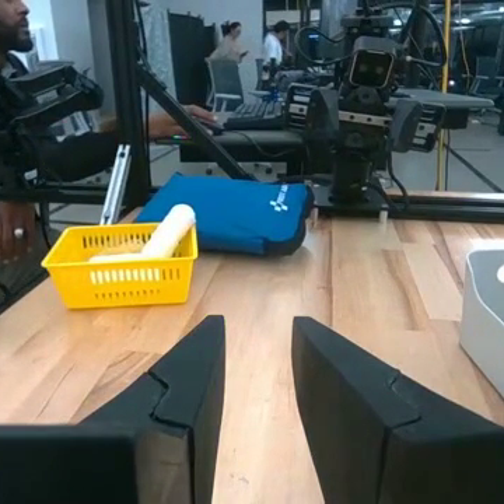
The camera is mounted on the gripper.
left/right distance from the fingertips to the yellow basket located at (135, 282)
Report lengths in inches. Left 4.0 inches
Is the gripper going to be short of the white roll located at (178, 223) even after moving 7 inches in the direction it points? Yep
How far forward must the end effector still travel before its fingertips come level with the yellow basket located at (135, 282) (inches)? 12.8 inches
do i go right to grab the white roll located at (178, 223)? Nope
